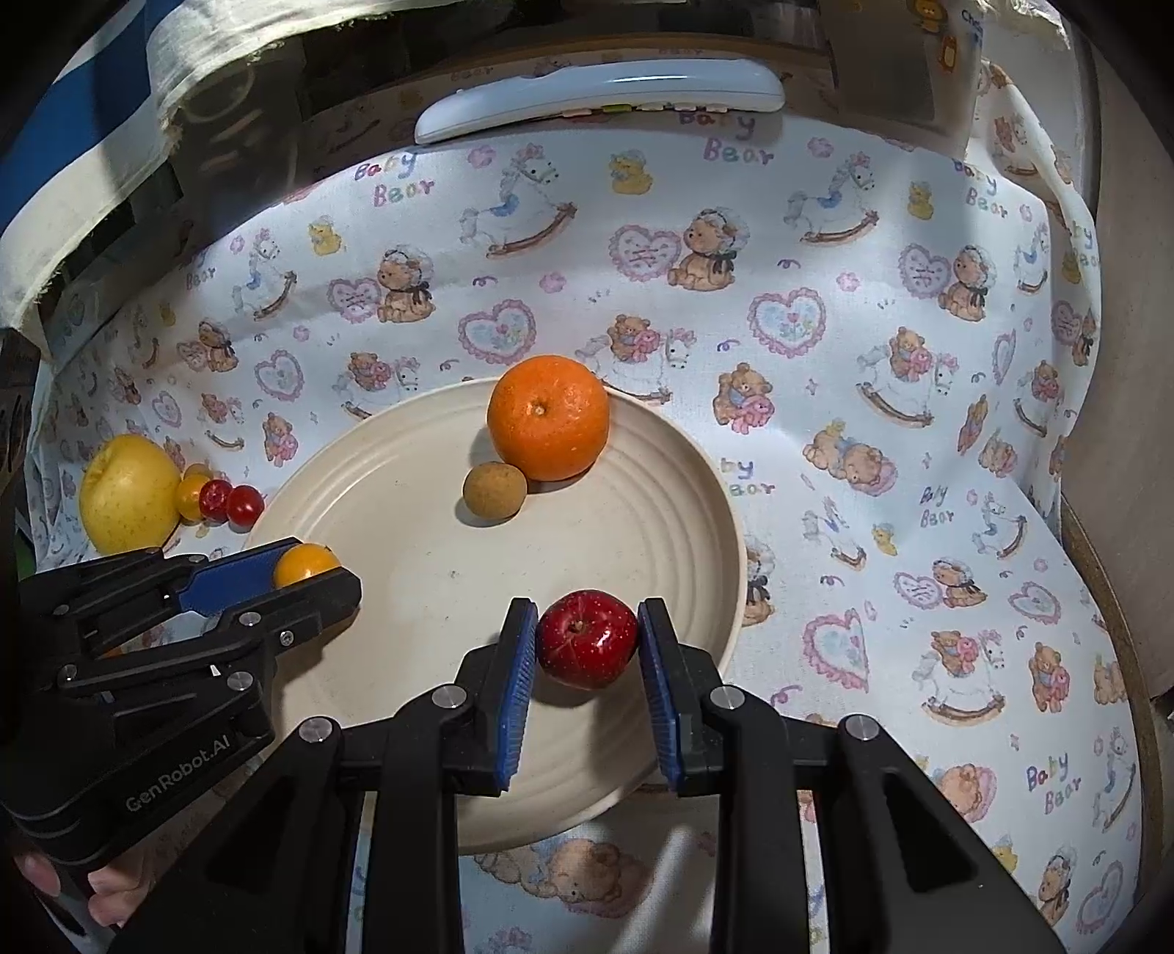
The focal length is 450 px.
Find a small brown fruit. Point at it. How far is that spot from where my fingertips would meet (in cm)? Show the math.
Where the fingertips would meet: at (590, 619), depth ≈ 12.9 cm
Small brown fruit: at (495, 488), depth ≈ 16.4 cm
Forward = object depth - fingertip depth = 16.4 - 12.9 = 3.5 cm
Right of the fingertips ≈ -3.5 cm
Down from the fingertips ≈ -3.9 cm
Straight-line distance = √(forward² + right² + down²) = √(3.5² + (-3.5)² + (-3.9)²) = 6.3 cm
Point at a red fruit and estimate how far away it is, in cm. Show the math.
Location: (585, 630)
Opposite edges: (544, 613), (626, 664)
Size in the image = √((626 - 544)² + (664 - 613)²) = 97 px
Physical size ≈ 2.5 cm
Depth = focal length · physical size / size in the image = 450 · 2.5 / 97 = 11.6 cm
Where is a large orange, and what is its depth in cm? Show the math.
Location: (548, 419)
Opposite edges: (548, 355), (548, 481)
Size in the image = 481 - 355 = 126 px
Physical size ≈ 5.0 cm
Depth = focal length · physical size / size in the image = 450 · 5.0 / 126 = 17.9 cm
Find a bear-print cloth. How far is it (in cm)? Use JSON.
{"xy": [878, 362], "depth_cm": 16.7}
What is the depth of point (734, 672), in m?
0.129
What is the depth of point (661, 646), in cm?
9.4
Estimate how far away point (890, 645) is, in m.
0.137
